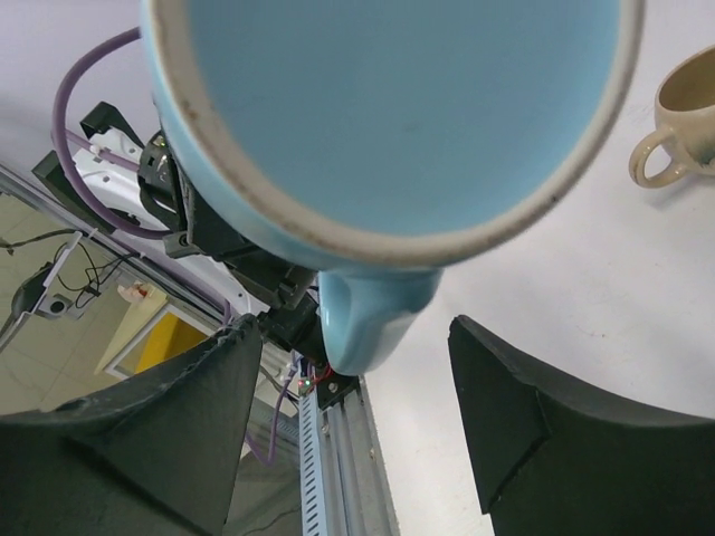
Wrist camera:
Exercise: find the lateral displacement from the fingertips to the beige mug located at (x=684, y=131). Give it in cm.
right by 27.0 cm
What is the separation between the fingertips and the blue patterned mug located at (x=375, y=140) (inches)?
4.1 in
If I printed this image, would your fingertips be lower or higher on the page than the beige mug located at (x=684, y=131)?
lower
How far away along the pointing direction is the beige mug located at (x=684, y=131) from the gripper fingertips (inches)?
9.3 in
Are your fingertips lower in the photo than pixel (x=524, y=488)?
no
